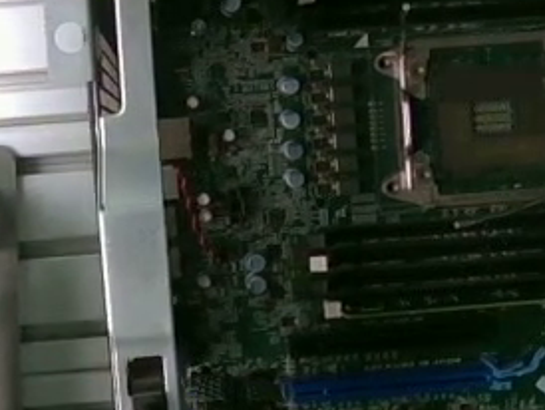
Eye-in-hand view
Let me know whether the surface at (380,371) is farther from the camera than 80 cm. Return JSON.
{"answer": false}
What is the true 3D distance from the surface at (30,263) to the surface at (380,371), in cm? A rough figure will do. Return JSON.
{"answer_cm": 17}
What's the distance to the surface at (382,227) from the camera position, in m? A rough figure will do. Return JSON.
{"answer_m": 0.36}
